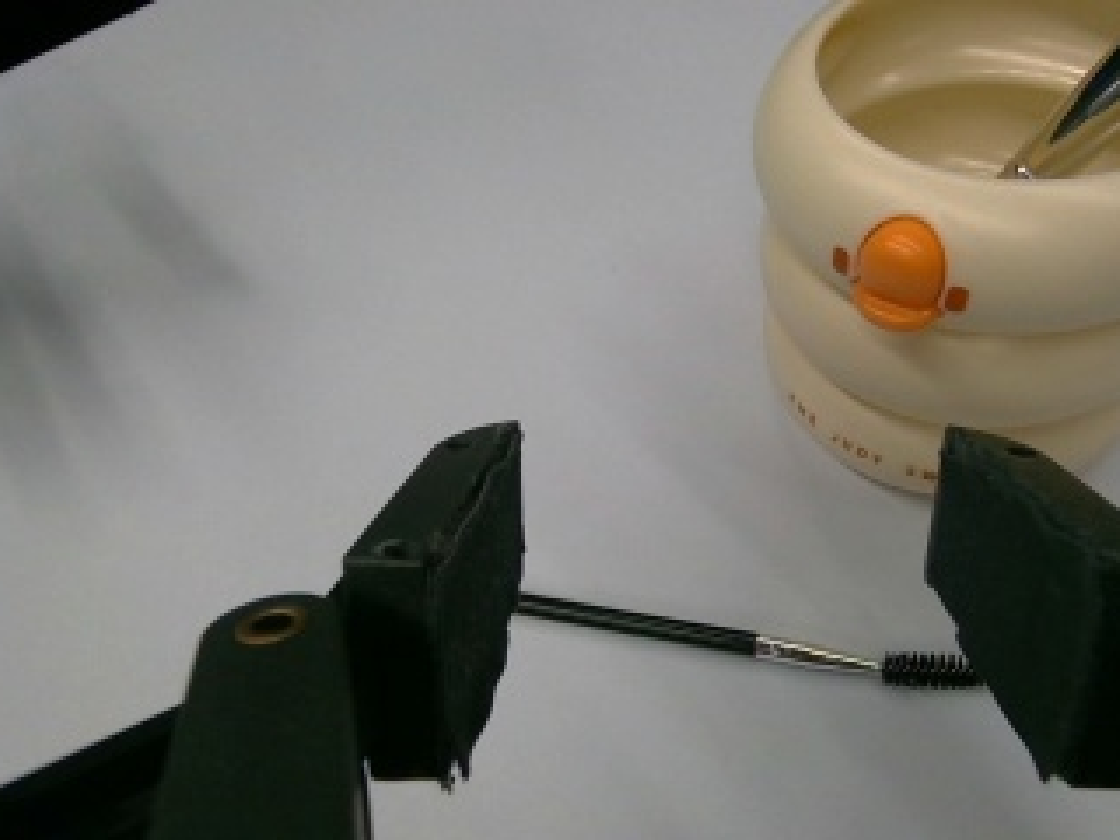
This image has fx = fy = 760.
Operator: Edge to edge, how wide is the small orange knob located at [904, 267]?
Robot: 1.5 cm
Operator: What's the distance to the small orange knob located at [904, 267] from the camera position?
Robot: 13.4 cm
